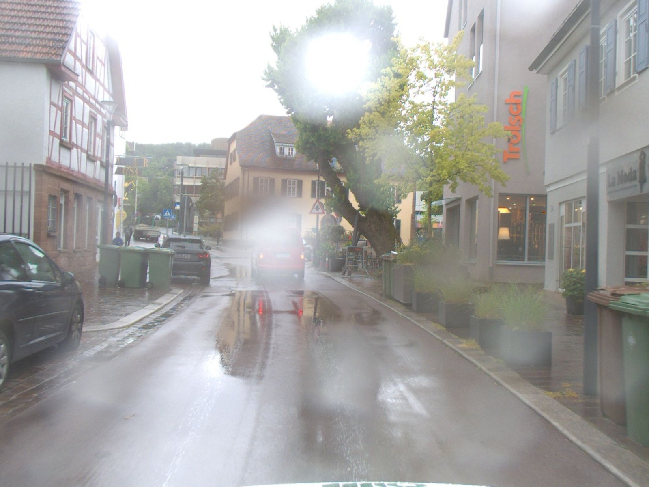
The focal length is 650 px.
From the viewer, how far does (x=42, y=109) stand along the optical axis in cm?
1829

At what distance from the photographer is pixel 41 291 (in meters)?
7.25

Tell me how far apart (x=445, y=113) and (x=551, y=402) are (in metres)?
10.2

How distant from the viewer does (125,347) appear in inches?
359

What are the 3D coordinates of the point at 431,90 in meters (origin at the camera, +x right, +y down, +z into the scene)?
(2.57, -3.49, 15.65)

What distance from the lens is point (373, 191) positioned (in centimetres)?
2389

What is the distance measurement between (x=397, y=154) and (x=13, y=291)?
1036 cm

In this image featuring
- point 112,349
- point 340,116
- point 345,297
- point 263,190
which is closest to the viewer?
point 112,349

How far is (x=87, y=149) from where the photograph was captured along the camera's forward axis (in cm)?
2274

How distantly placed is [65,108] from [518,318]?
16.7 metres

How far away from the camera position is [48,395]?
6305 millimetres

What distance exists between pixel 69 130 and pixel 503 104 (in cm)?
1454

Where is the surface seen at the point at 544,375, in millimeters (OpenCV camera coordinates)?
(2538, 1444, 7485)

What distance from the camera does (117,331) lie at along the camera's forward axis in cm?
1028

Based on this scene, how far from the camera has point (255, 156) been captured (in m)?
61.4

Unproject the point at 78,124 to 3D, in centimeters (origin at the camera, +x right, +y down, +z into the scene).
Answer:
(-798, -369, 2144)

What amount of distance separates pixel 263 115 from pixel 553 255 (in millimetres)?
52240

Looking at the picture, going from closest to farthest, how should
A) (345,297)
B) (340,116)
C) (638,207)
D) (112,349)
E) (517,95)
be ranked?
1. (112,349)
2. (638,207)
3. (345,297)
4. (517,95)
5. (340,116)

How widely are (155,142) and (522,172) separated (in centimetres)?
3176

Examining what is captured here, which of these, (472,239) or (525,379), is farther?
(472,239)

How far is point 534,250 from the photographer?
23556mm

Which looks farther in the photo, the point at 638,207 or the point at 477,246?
the point at 477,246

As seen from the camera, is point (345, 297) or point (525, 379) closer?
point (525, 379)
